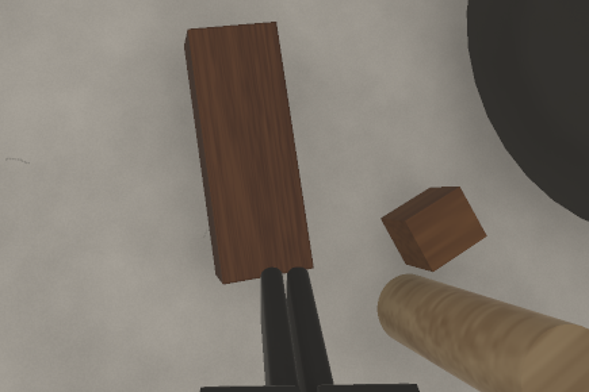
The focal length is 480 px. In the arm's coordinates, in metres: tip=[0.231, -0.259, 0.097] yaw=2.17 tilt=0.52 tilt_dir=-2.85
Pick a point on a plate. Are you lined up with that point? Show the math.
Plate: pixel (580, 39)
Where the gripper would land: (231, 254)
Offset right in the picture ≈ 0.185 m
Offset up in the picture ≈ 0.099 m
Picture right, in the arm's axes = (cos(yaw), sin(yaw)) = (cos(2.17), sin(2.17)) = (-0.564, 0.826)
Picture up, in the arm's axes = (-sin(yaw), cos(yaw)) = (-0.826, -0.564)
Move = offset right * picture right + offset up * picture up = 0.185 * (-0.564, 0.826) + 0.099 * (-0.826, -0.564) = (-0.186, 0.097) m
Target = tip + move = (0.231, -0.259) + (-0.186, 0.097) = (0.045, -0.162) m
Length of the move = sqrt((-0.186)^2 + 0.097^2) = 0.210 m
Lined up (within 0.02 m)? 0.210 >= 0.02, so no
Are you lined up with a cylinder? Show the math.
Cylinder: pixel (507, 353)
Where the gripper would land: (231, 254)
Offset right in the picture ≈ 0.072 m
Offset up in the picture ≈ -0.024 m
Picture right, in the arm's axes = (cos(yaw), sin(yaw)) = (cos(2.17), sin(2.17)) = (-0.564, 0.826)
Picture up, in the arm's axes = (-sin(yaw), cos(yaw)) = (-0.826, -0.564)
Move = offset right * picture right + offset up * picture up = 0.072 * (-0.564, 0.826) + (-0.024) * (-0.826, -0.564) = (-0.021, 0.073) m
Target = tip + move = (0.231, -0.259) + (-0.021, 0.073) = (0.210, -0.186) m
Length of the move = sqrt((-0.021)^2 + 0.073^2) = 0.076 m
Lined up (within 0.02 m)? 0.076 >= 0.02, so no
